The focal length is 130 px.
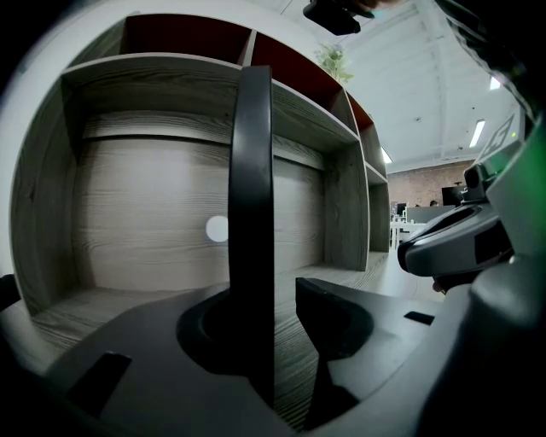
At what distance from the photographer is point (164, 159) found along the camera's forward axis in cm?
18.3

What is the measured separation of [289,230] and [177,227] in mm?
251

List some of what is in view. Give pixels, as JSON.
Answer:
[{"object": "tabletop", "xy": [89, 307]}]

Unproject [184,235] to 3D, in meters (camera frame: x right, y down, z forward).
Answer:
(-0.161, 0.035, 0.205)

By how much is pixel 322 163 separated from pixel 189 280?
465 mm

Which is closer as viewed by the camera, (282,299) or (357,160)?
(282,299)

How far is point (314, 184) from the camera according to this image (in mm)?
381

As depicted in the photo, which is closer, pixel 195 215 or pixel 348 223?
pixel 195 215

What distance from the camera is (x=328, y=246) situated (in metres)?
0.383

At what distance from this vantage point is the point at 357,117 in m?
0.432

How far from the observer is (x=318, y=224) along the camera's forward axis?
0.385 metres

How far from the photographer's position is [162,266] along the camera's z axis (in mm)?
180

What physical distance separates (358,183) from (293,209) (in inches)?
7.44

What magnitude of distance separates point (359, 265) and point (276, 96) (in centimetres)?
41.8

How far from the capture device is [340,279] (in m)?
0.250

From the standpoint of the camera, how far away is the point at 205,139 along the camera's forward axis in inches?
8.50

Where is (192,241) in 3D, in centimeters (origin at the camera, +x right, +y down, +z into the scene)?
(-15.0, 4.5, 21.2)

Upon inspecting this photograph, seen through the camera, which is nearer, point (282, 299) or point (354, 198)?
point (282, 299)
